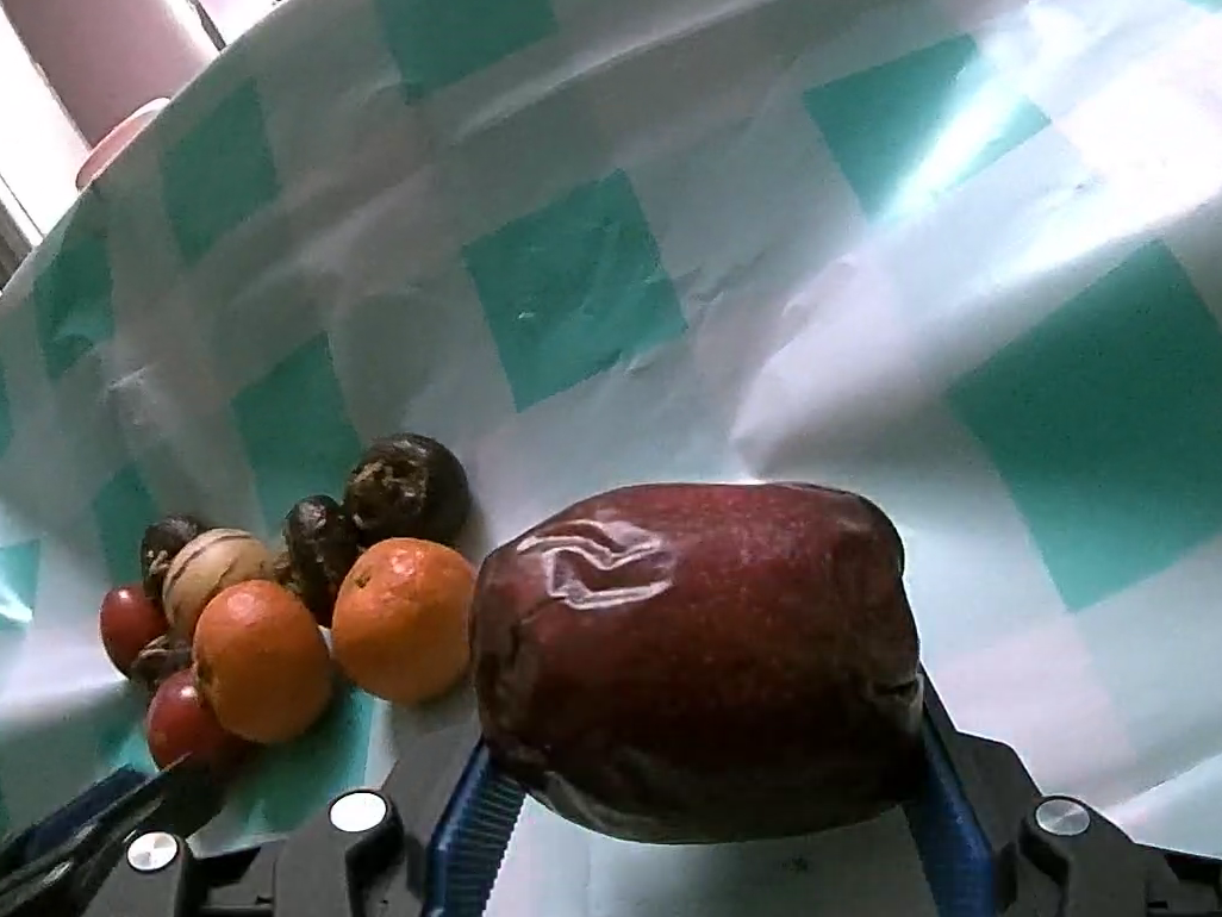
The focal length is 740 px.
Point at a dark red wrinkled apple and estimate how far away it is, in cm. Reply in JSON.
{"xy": [694, 653], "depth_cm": 8.3}
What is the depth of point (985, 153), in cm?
15.6
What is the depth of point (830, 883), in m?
0.113
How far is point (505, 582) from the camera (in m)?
0.094
